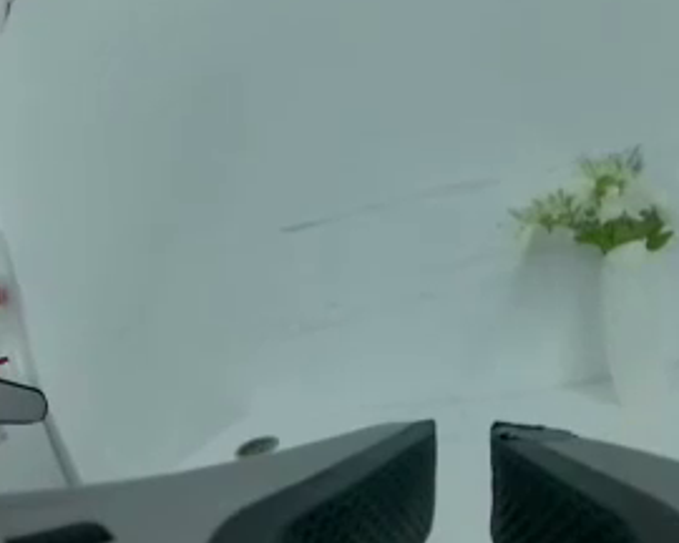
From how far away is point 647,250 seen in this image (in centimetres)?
32.9

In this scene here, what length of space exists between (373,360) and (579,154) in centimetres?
42.9

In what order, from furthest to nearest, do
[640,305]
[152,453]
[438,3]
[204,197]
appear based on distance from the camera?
[152,453], [204,197], [438,3], [640,305]

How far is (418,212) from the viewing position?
0.530 m

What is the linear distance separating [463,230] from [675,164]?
31.6 cm

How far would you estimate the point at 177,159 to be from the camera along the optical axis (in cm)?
73.7

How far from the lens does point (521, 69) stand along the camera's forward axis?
1.459 ft

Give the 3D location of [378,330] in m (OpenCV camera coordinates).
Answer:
(0.057, 0.089, 0.575)

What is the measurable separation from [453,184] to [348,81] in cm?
23.9

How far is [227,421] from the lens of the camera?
73.7 centimetres

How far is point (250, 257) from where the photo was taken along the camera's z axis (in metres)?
0.669

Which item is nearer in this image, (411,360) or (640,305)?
(640,305)

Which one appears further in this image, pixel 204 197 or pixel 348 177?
pixel 204 197

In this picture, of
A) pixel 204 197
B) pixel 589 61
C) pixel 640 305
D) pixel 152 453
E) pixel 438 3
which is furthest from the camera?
pixel 152 453

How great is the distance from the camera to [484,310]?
1.644 ft

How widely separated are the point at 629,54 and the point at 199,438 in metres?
1.025

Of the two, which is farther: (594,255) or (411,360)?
(411,360)

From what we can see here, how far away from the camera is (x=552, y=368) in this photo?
1.528ft

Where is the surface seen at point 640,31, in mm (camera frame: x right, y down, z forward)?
(403, -345, 360)

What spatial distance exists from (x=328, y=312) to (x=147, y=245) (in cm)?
43.9

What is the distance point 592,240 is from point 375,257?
305mm

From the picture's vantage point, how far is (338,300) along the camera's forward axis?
0.600m

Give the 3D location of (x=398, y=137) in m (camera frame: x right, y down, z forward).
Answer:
(0.080, -0.197, 0.534)
